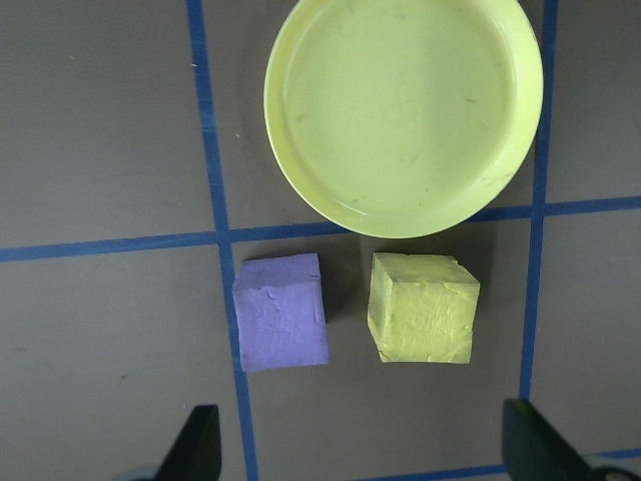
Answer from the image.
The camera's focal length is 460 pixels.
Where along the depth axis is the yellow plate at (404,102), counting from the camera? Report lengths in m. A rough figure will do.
About 0.32 m.
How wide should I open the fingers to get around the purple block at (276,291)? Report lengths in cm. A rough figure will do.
Around 5 cm, I'd say.
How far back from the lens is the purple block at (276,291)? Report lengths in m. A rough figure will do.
Depth: 0.29 m.
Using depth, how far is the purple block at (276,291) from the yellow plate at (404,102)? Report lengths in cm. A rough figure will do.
Looks like 15 cm.
